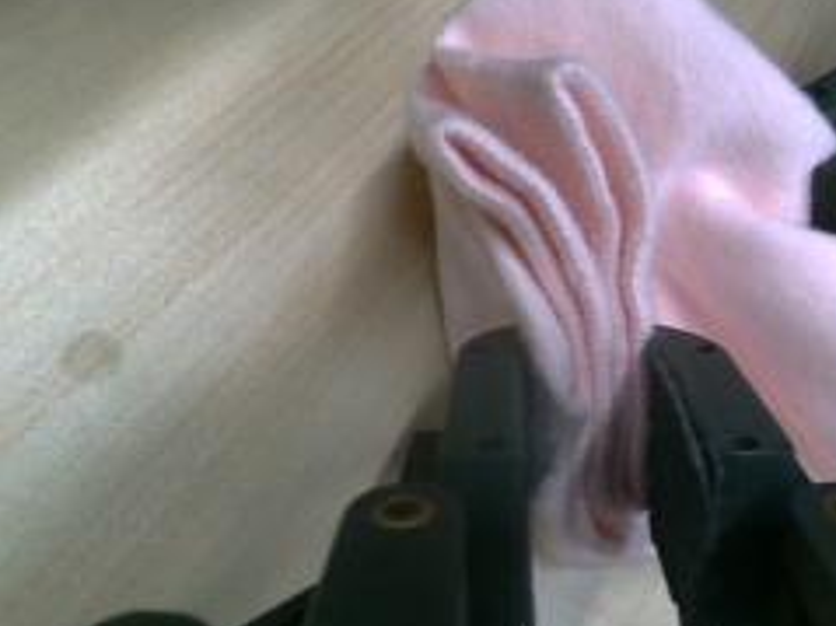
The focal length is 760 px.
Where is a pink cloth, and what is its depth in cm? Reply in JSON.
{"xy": [620, 141], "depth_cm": 9.1}
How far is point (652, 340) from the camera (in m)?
0.093
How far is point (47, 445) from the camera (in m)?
0.084
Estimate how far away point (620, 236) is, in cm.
9.3
